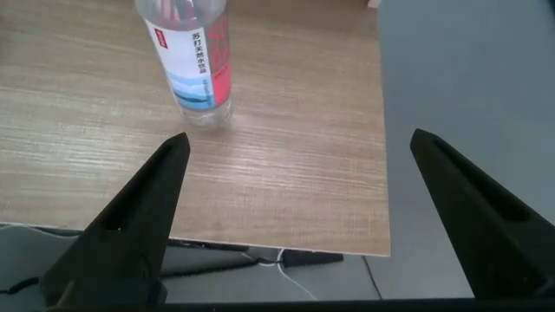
Prompt: what is distance of pixel [191, 134] to the camera
Response: I'd say 31.6 centimeters.

Prompt: what is distance of pixel [152, 143] to the camera
Response: I'd say 30.6 centimeters.

Prompt: Length of the straight line joining pixel [191, 134] and pixel [152, 143]?
Response: My estimate is 4.2 centimeters.

